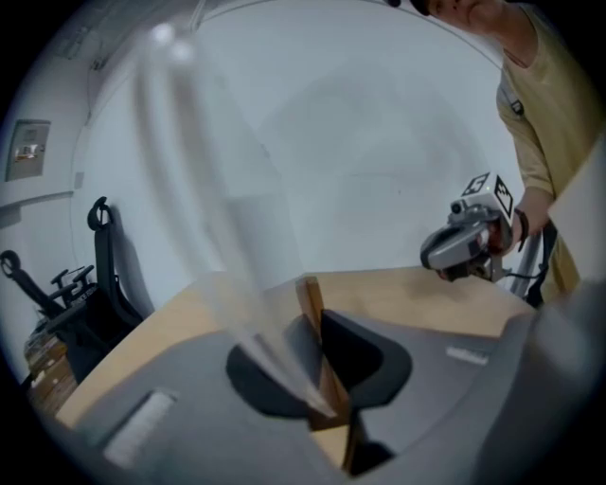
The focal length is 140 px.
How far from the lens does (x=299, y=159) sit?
13.98 inches

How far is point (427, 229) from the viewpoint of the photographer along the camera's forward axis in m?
0.393

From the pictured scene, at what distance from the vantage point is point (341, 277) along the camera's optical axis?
40.4 centimetres

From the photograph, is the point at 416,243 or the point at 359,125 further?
the point at 416,243

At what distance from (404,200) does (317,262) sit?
327mm

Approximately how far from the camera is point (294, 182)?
372mm

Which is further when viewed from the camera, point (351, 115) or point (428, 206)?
point (428, 206)

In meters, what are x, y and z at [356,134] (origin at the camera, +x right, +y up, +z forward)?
(0.135, 0.296, 0.330)

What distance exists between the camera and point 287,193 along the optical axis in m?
0.380

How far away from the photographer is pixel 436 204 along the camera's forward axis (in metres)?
0.369

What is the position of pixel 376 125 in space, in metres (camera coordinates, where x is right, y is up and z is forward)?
(0.196, 0.330, 0.319)

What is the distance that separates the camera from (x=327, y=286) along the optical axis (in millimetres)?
362

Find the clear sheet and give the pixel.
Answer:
[204, 208]

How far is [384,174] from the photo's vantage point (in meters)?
0.357

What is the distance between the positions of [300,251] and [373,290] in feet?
0.745

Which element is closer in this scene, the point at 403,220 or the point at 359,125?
the point at 359,125

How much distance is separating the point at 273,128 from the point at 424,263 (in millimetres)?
458

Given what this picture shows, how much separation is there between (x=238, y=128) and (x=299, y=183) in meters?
0.255
